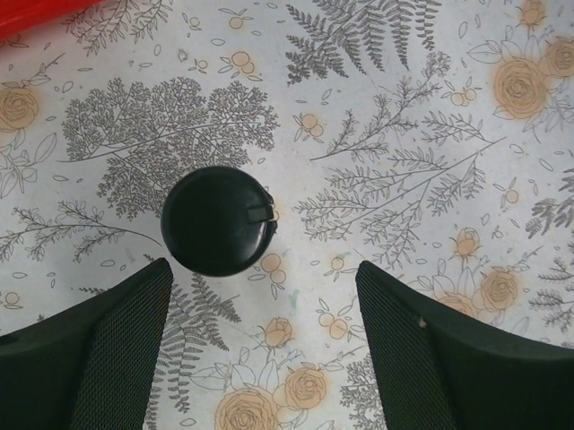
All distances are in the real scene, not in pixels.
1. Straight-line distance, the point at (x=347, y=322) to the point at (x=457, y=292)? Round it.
8 cm.
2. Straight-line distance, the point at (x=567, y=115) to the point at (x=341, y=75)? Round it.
17 cm.
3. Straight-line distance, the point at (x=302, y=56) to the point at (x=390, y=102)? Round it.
7 cm.
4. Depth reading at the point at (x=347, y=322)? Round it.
25 cm.
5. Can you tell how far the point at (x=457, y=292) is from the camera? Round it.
26 cm.
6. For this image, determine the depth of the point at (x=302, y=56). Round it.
26 cm.
